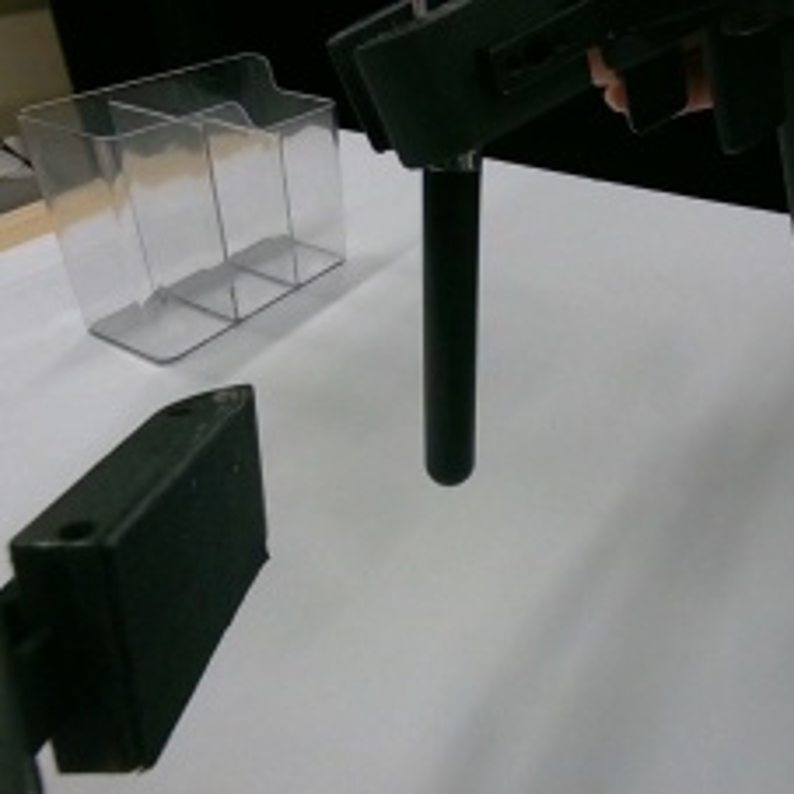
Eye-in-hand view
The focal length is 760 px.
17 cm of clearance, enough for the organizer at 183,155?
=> yes
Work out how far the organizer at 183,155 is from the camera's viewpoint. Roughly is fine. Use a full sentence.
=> Relative to the camera, the organizer at 183,155 sits at a depth of 31 cm.
